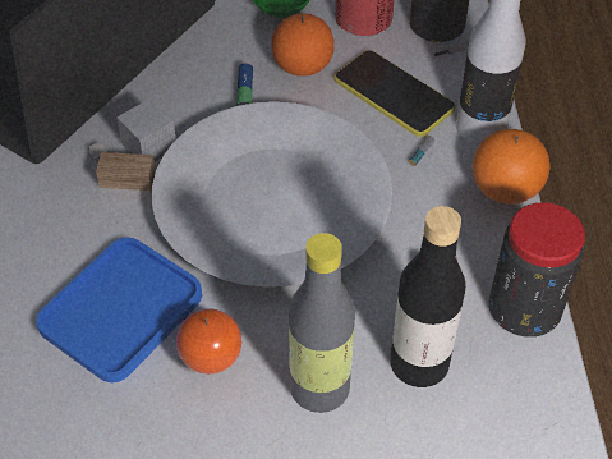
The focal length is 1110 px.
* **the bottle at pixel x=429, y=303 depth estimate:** 1.0 meters
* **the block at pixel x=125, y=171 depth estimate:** 1.2 meters
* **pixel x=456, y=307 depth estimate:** 1.0 meters
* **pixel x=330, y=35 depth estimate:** 1.3 meters
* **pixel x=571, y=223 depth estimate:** 1.1 meters
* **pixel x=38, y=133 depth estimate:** 1.2 meters
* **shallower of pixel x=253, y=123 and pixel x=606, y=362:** pixel x=253, y=123
